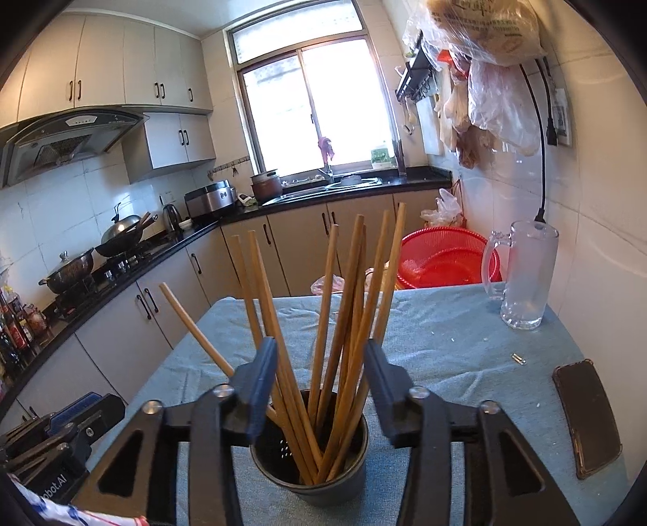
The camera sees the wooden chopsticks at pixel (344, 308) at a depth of 15.1 centimeters.
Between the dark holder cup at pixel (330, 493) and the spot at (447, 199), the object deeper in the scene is the spot at (447, 199).
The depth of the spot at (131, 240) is 102.6 centimeters.
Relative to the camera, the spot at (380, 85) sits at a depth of 134.1 centimeters.
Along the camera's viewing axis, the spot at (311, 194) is 140.3 centimeters out.
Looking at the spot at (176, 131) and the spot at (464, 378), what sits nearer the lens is the spot at (464, 378).
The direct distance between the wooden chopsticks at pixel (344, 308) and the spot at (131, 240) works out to 135.3 centimeters.
